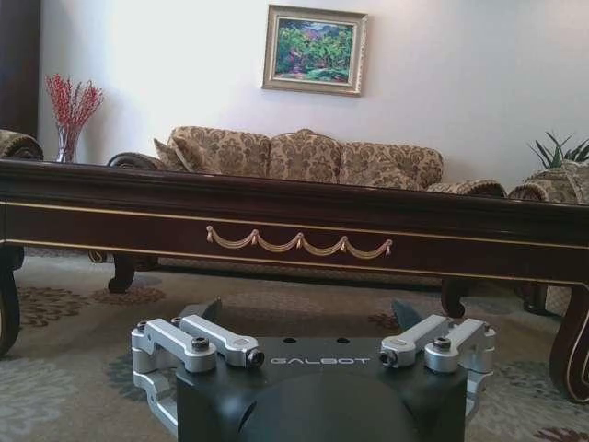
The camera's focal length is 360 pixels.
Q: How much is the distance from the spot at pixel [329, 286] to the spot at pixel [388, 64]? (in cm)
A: About 193.2 centimeters
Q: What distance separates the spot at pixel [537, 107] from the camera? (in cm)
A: About 290.3 centimeters
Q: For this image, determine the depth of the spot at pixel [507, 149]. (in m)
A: About 2.916 meters
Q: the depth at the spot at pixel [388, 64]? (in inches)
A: About 113.7 inches
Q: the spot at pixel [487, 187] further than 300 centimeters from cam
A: No
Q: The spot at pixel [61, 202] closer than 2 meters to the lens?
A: Yes
